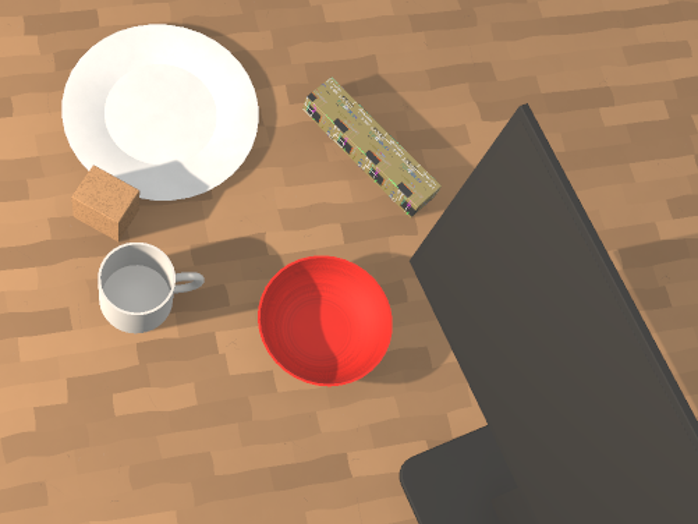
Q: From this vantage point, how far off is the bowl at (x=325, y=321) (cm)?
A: about 139 cm
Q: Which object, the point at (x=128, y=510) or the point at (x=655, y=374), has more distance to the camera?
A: the point at (x=128, y=510)
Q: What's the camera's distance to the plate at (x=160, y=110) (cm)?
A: about 144 cm
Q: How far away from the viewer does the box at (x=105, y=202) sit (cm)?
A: about 132 cm
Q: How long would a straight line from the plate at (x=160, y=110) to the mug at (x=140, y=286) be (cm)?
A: about 24 cm
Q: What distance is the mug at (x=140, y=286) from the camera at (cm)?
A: about 135 cm
